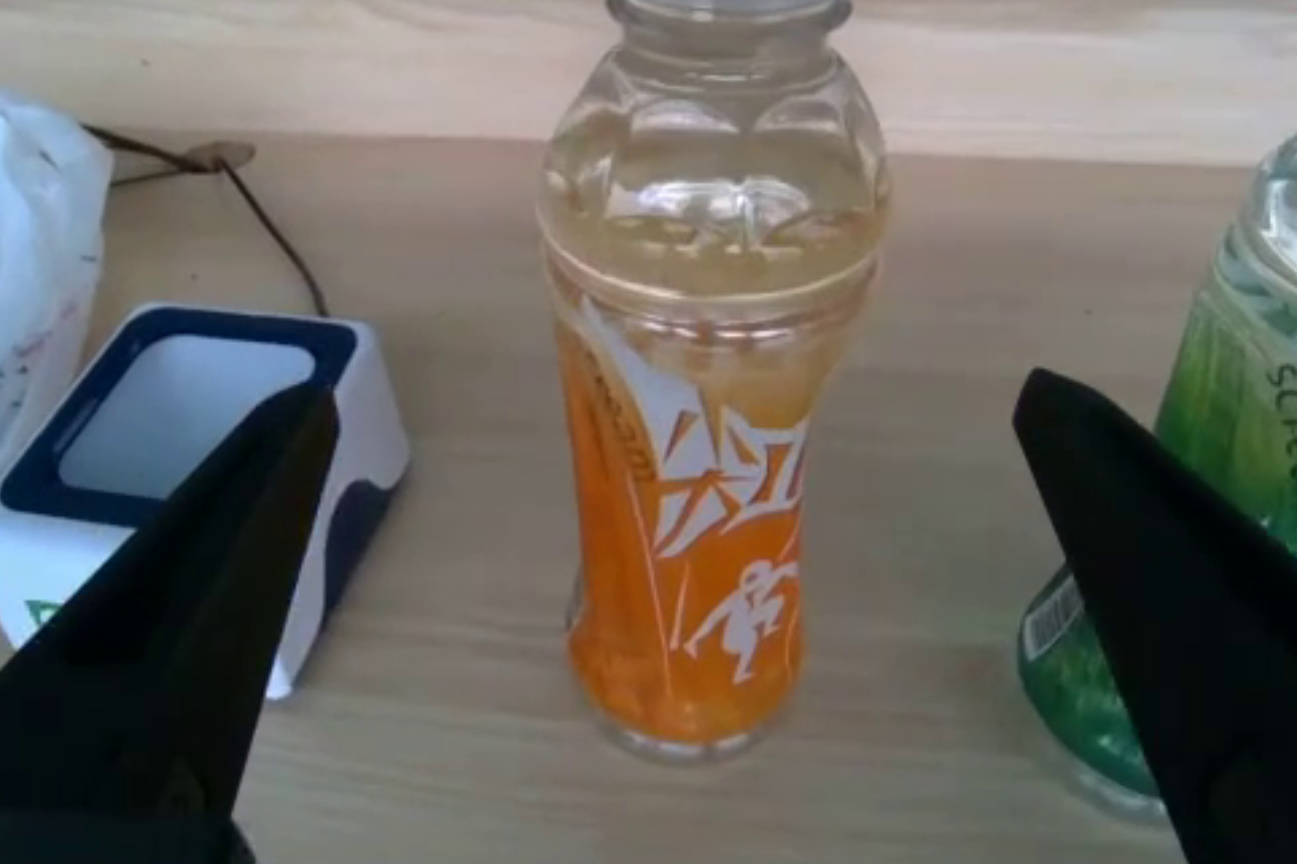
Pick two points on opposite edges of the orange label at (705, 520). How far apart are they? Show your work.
Physical size ≈ 4.9 cm
Edges: (579, 520), (797, 520)
Size in the image = 797 - 579 = 218 px
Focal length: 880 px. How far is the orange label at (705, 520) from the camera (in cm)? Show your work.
Distance = focal length * physical size / size in the image = 880 * 4.9 / 218 = 19.8 cm
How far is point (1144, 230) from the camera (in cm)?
49.1
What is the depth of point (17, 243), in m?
0.409
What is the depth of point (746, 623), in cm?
21.8
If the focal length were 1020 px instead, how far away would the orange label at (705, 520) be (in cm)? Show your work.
Distance = focal length * physical size / size in the image = 1020 * 4.9 / 218 = 22.9 cm
